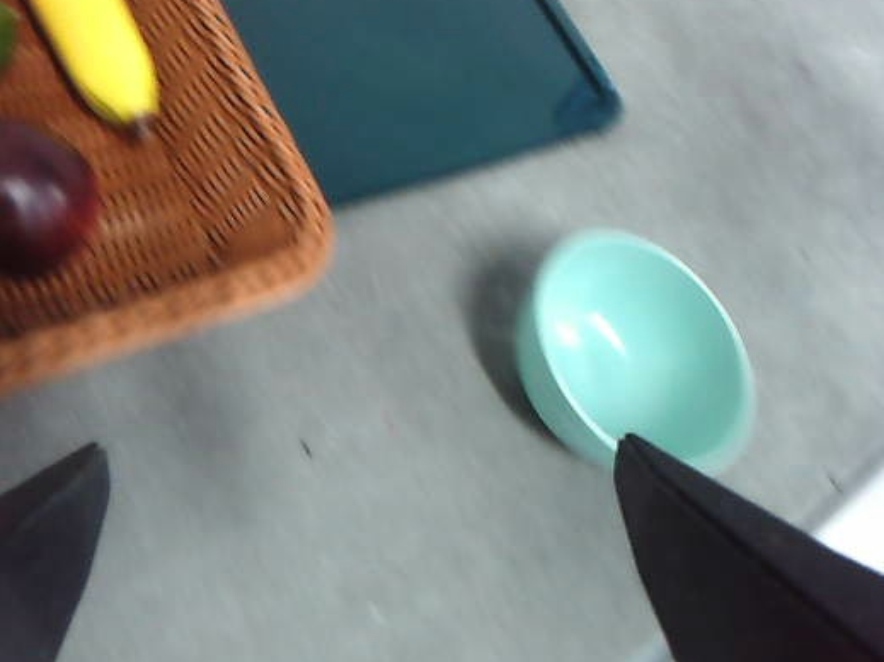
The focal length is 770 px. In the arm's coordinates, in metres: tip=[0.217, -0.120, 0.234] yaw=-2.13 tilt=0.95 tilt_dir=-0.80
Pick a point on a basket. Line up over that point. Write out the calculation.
Basket: pixel (235, 172)
Where the gripper would land: (191, 636)
Error right in the image ≈ -0.009 m (measured parallel to the ground, though from here the point appears right of the landing spot)
Error up in the image ≈ 0.183 m
Image right, in the arm's axes = (cos(yaw), sin(yaw)) = (cos(-2.13), sin(-2.13)) = (-0.531, -0.848)
Image up, in the arm's axes = (-sin(yaw), cos(yaw)) = (0.848, -0.531)
Move = error right · image right + error up · image up = -0.009 · (-0.531, -0.848) + 0.183 · (0.848, -0.531) = (0.160, -0.090) m
Target = tip + move = (0.217, -0.120) + (0.160, -0.090) = (0.377, -0.210) m
Length of the move = √(0.160² + (-0.090)²) = 0.184 m
Lined up already (within 0.02 m)? 0.184 ≥ 0.02, so no
